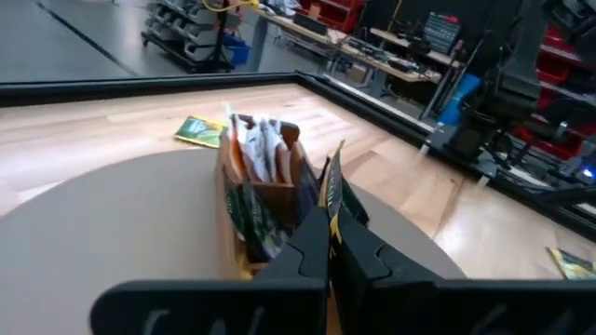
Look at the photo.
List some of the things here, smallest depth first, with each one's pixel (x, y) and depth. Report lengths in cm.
- dark green tea packet: [237, 210]; 18.0 cm
- dark green tea packet: [280, 239]; 19.7 cm
- white orange tea packet: [252, 145]; 22.9 cm
- white orange tea packet: [232, 120]; 23.9 cm
- green yellow tea packet: [196, 129]; 36.1 cm
- wooden workbench: [486, 232]; 37.5 cm
- wooden workbench: [333, 38]; 194.0 cm
- black storage rack: [216, 61]; 292.2 cm
- blue bin: [239, 48]; 314.9 cm

